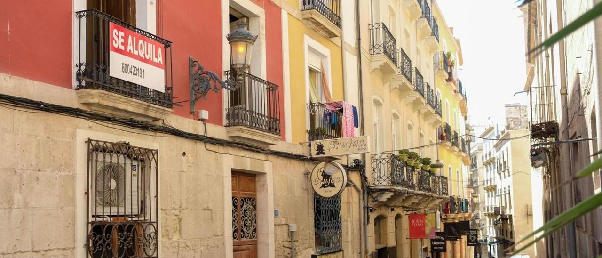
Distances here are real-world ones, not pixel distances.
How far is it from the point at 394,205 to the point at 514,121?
40.8 meters

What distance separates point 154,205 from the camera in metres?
8.20

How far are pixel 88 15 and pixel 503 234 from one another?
180ft

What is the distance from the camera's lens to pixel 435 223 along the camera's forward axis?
27.0 m

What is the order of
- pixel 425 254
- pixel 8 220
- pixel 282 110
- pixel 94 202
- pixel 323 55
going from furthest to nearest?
pixel 425 254 → pixel 323 55 → pixel 282 110 → pixel 94 202 → pixel 8 220

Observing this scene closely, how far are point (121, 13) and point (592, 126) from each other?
6.41 meters

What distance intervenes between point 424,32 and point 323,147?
1480 centimetres

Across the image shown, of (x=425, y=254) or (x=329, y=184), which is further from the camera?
(x=425, y=254)

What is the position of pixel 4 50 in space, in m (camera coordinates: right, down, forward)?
(-2.65, -0.70, 6.19)

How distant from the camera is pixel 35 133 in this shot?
6.49 metres

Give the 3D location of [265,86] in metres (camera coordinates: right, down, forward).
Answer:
(-0.56, -0.67, 11.02)

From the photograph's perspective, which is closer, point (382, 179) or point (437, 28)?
point (382, 179)

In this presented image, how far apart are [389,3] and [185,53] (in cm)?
1245

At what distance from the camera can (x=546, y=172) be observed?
69.7ft

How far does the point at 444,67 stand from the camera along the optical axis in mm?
31125

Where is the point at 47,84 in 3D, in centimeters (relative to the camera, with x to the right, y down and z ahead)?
(-243, -43, 664)

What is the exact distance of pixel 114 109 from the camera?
7398 millimetres

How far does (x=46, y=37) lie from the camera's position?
22.1ft

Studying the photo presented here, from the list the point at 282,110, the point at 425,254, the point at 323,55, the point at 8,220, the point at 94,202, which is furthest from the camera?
the point at 425,254

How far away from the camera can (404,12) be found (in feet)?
76.7

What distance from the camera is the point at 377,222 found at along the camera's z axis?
721 inches

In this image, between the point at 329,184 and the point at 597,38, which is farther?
the point at 329,184

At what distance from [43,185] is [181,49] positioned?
309cm
